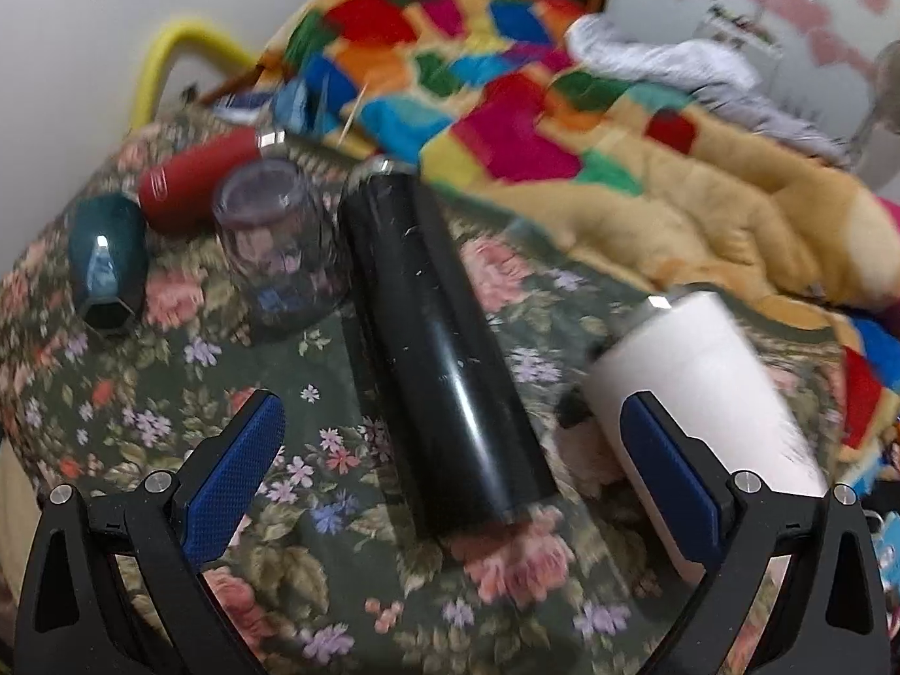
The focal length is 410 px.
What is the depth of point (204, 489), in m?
0.066
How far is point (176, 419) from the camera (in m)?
0.195
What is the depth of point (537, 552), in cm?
16.5
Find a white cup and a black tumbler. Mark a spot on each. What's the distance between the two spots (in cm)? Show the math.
White cup: pixel (712, 395), depth ~ 13.3 cm
Black tumbler: pixel (444, 355), depth ~ 16.3 cm
Offset in the image plane ~ 10.9 cm
Depth offset = 16.3 - 13.3 = 3.0 cm
Total distance = sqrt(offset in the image plane**2 + depth offset**2) = sqrt(10.9**2 + 3.0**2) = 11.3 cm
